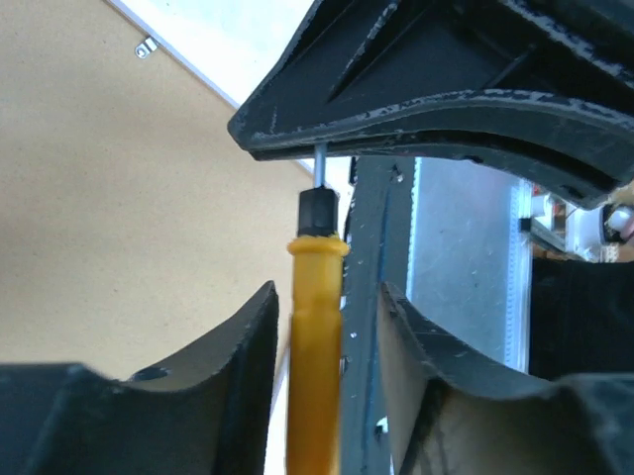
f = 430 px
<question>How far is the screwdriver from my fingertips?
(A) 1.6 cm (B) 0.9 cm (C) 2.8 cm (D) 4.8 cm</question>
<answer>C</answer>
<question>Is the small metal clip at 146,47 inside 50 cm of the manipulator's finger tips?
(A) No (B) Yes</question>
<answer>B</answer>
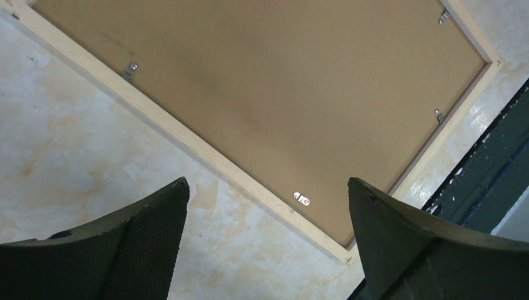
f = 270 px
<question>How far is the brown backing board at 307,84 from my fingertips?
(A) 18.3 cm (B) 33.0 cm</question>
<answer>A</answer>
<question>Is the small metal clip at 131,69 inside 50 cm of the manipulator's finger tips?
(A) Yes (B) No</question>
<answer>A</answer>
